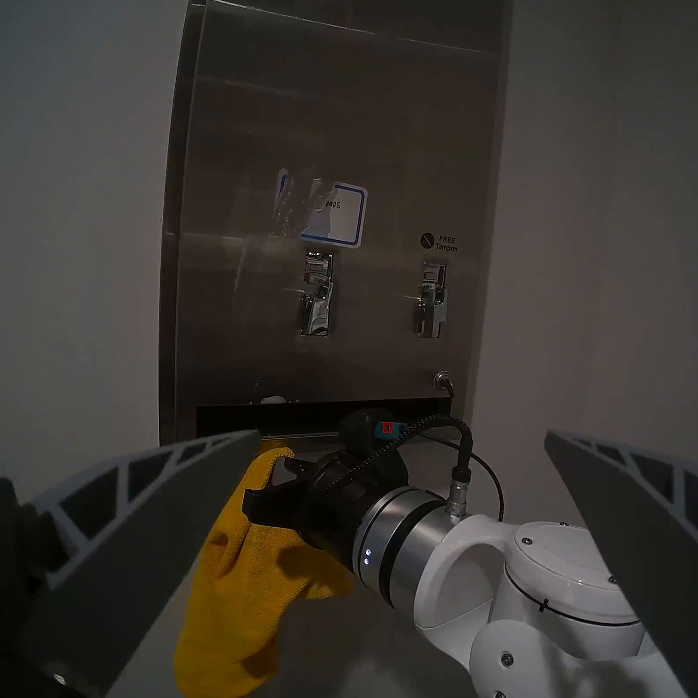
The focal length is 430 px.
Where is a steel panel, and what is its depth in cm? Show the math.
Position in the image: (344, 112)
Edge pixels: (168, 151), (496, 170)
Span in pixels = √((496 - 168)² + (170 - 151)²) = 329 px
True span ≈ 32.1 cm
Depth = focal length × true span / span in pixels = 430 × 32.1 / 329 = 42.0 cm
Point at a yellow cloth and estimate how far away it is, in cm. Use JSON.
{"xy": [239, 590], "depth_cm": 30.5}
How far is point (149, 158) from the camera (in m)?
0.360
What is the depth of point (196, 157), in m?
0.342
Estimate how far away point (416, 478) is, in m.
0.540
